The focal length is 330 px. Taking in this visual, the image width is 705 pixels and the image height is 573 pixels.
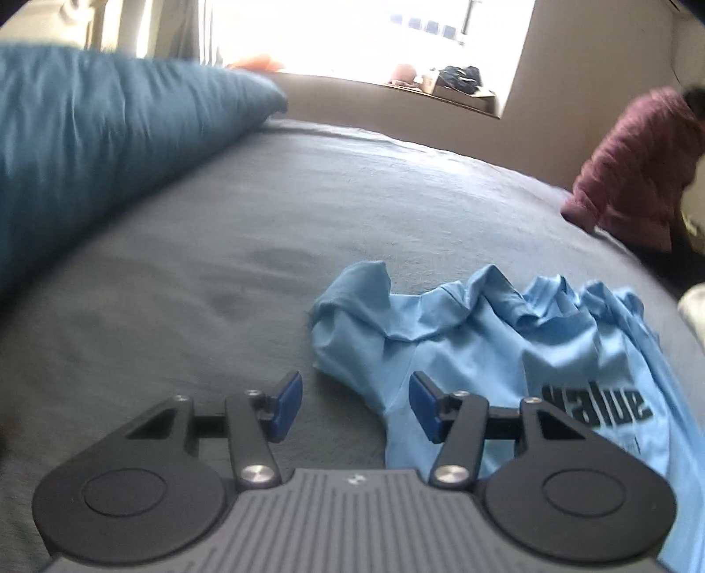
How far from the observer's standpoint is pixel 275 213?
41.5 centimetres

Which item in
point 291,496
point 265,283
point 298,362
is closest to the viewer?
point 291,496

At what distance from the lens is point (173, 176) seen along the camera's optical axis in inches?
17.06

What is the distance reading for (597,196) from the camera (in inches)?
26.09

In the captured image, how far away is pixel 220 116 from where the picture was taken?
0.489 meters

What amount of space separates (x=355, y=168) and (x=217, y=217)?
32.3 cm

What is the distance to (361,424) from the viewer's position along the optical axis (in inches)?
8.61

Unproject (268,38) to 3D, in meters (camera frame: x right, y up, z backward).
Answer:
(-0.512, 1.571, -1.395)

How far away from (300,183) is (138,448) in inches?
19.88

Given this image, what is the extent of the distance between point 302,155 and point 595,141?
5.949ft

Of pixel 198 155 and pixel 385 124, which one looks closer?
pixel 198 155

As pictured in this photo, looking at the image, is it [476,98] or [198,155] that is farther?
[476,98]

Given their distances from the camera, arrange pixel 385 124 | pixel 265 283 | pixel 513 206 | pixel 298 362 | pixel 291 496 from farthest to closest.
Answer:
pixel 385 124 → pixel 513 206 → pixel 265 283 → pixel 298 362 → pixel 291 496

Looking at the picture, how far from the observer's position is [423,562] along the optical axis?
0.039 metres

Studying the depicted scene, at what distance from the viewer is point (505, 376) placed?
0.793ft

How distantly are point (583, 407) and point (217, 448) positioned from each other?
1.024ft

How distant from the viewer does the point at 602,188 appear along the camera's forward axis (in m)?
0.653

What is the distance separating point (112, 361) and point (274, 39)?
2045 mm

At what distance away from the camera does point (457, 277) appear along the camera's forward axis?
0.373 metres

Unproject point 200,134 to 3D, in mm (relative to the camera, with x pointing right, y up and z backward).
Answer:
(-253, 281, -440)

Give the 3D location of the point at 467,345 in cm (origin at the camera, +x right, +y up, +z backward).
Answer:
(9.4, -3.2, -26.4)

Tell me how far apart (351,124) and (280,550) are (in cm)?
165.5

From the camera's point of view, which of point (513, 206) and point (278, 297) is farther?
point (513, 206)
